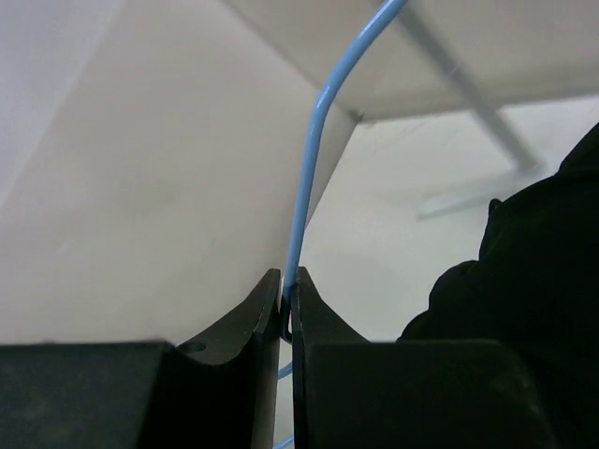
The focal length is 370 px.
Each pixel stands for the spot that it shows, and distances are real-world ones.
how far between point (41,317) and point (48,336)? ~4.1 centimeters
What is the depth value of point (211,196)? ~83.5 centimeters
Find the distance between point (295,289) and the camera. ~11.4 centimeters
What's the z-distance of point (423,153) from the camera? ~70.2 centimeters
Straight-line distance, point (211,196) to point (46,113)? ~33.7 centimeters
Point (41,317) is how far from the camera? ~69.4 centimeters
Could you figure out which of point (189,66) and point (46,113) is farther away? point (189,66)
